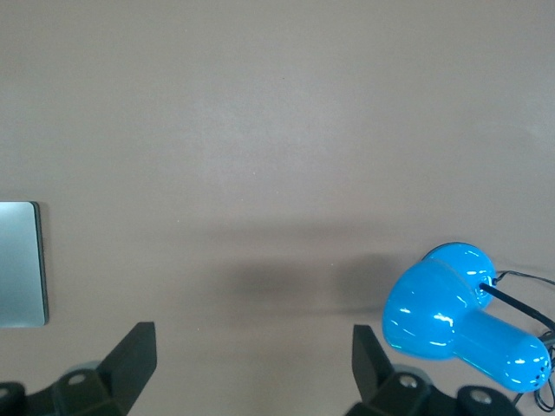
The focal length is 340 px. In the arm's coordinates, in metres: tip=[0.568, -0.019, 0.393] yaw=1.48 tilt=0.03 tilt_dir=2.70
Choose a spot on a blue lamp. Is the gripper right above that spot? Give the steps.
Blue lamp: pixel (436, 320)
Spot straight below the gripper: (268, 224)
Gap right in the picture: about 0.170 m
Gap up in the picture: about -0.068 m
Picture right, in the arm's axes = (cos(yaw), sin(yaw)) = (cos(1.48), sin(1.48)) = (0.091, 0.996)
Picture up, in the arm's axes = (-sin(yaw), cos(yaw)) = (-0.996, 0.091)
Move = gap right * picture right + gap up * picture up = 0.170 * (0.091, 0.996) + (-0.068) * (-0.996, 0.091) = (0.083, 0.163) m
Target = tip + move = (0.568, -0.019) + (0.083, 0.163) = (0.651, 0.144) m
Length of the move = sqrt(0.083^2 + 0.163^2) = 0.183 m
Lined up (within 0.02 m)? 0.183 >= 0.02, so no
